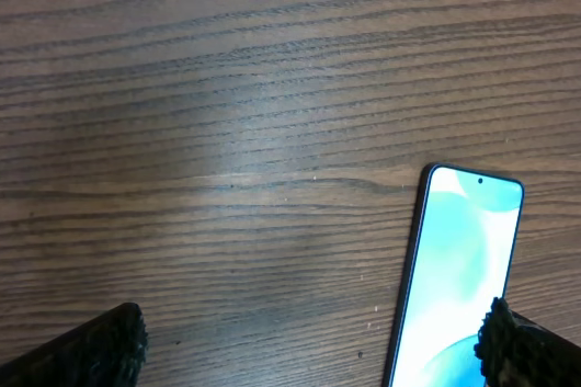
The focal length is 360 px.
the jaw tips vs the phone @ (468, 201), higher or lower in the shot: lower
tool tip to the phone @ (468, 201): 156 mm
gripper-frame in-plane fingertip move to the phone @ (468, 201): 91 mm to the right, 25 mm down
